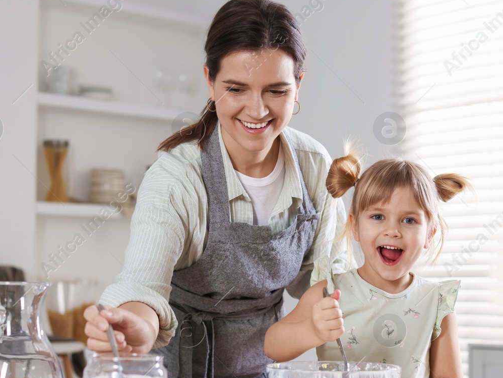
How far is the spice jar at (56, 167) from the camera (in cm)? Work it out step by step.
Opposite edges: (55, 139), (55, 201)
Physical span ≈ 32.8 cm
Span in the image = 201 - 139 = 62 px
Focal length ≈ 710 px
Depth = focal length · physical span / span in the image = 710 · 32.8 / 62 = 375.6 cm
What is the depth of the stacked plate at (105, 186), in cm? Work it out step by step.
Opposite edges: (88, 195), (127, 195)
Physical span ≈ 21.2 cm
Span in the image = 127 - 88 = 39 px
Depth = focal length · physical span / span in the image = 710 · 21.2 / 39 = 385.9 cm
